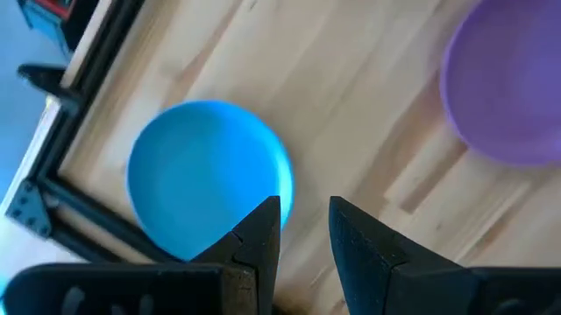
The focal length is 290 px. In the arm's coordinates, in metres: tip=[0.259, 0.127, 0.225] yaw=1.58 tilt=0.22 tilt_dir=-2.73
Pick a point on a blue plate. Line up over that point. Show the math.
Blue plate: at (209, 163)
Spot straight below the gripper: (308, 146)
Error right in the image ≈ -0.122 m
Error up in the image ≈ -0.020 m
Image right, in the arm's axes = (cos(yaw), sin(yaw)) = (cos(1.58), sin(1.58)) = (-0.009, 1.000)
Image up, in the arm's axes = (-sin(yaw), cos(yaw)) = (-1.000, -0.009)
Move = error right · image right + error up · image up = -0.122 · (-0.009, 1.000) + (-0.020) · (-1.000, -0.009) = (0.021, -0.122) m
Target = tip + move = (0.259, 0.127) + (0.021, -0.122) = (0.280, 0.005) m
Length of the move = √(0.021² + (-0.122)²) = 0.124 m
Lined up already (within 0.02 m)? 0.124 ≥ 0.02, so no
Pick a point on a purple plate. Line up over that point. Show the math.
Purple plate: at (501, 66)
Spot straight below the gripper: (308, 146)
Error right in the image ≈ 0.212 m
Error up in the image ≈ 0.089 m
Image right, in the arm's axes = (cos(yaw), sin(yaw)) = (cos(1.58), sin(1.58)) = (-0.009, 1.000)
Image up, in the arm's axes = (-sin(yaw), cos(yaw)) = (-1.000, -0.009)
Move = error right · image right + error up · image up = 0.212 · (-0.009, 1.000) + 0.089 · (-1.000, -0.009) = (-0.091, 0.211) m
Target = tip + move = (0.259, 0.127) + (-0.091, 0.211) = (0.168, 0.338) m
Length of the move = √((-0.091)² + 0.211²) = 0.230 m
Lined up already (within 0.02 m)? 0.230 ≥ 0.02, so no
